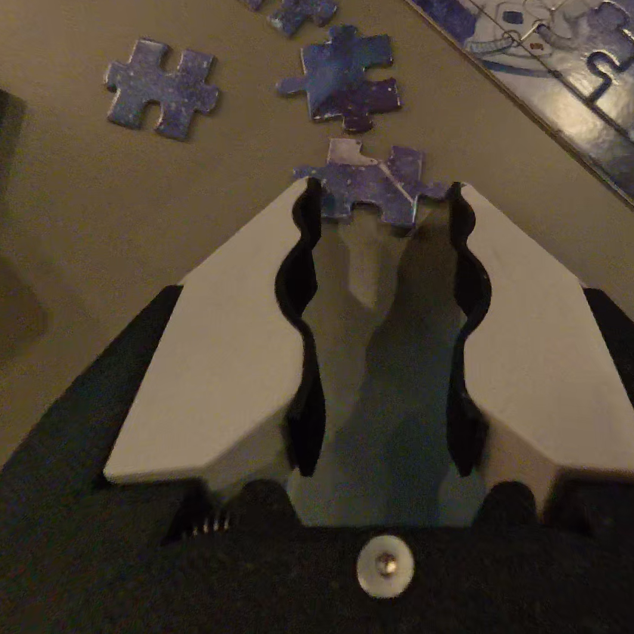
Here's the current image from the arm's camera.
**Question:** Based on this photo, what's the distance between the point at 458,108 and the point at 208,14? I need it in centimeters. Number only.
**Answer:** 9.3

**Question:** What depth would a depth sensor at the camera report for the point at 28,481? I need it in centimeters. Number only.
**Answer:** 7.3

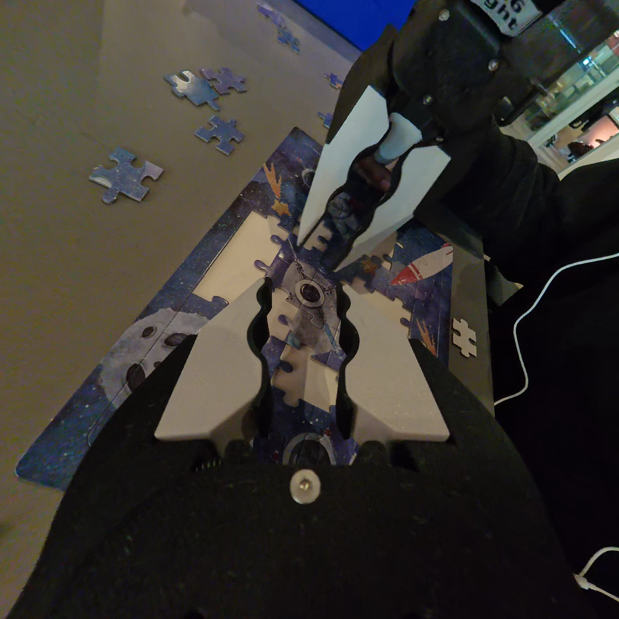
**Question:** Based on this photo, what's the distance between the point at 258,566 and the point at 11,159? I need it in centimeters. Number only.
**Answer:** 20.8

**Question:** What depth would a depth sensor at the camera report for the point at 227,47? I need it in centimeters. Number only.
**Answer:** 25.1

